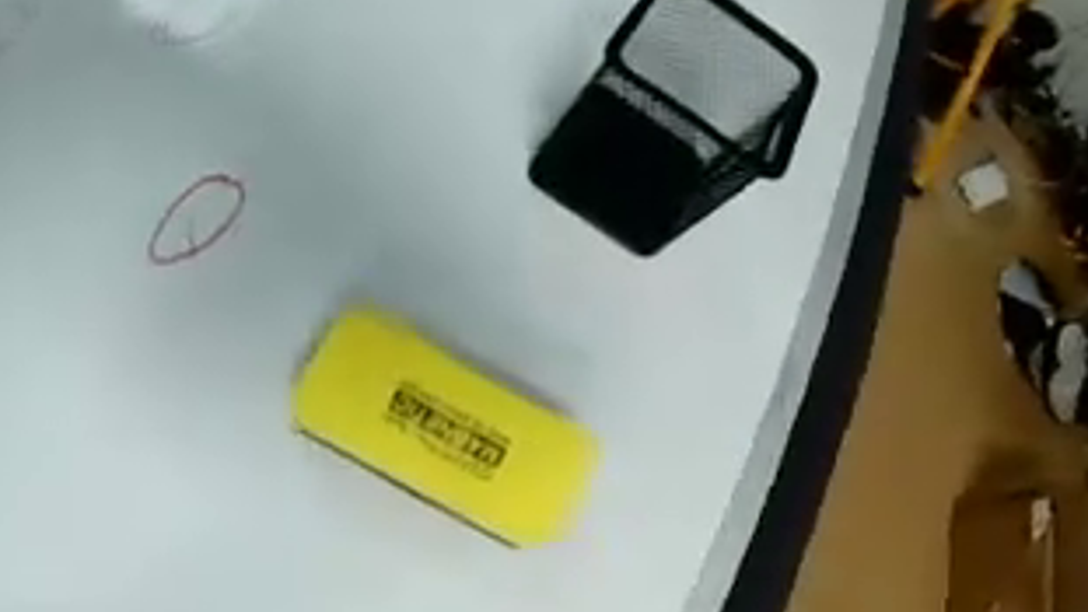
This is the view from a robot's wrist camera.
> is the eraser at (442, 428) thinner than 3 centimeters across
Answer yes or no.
No.
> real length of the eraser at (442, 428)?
Around 11.5 centimeters.
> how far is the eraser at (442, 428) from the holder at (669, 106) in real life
Around 13.9 centimeters.
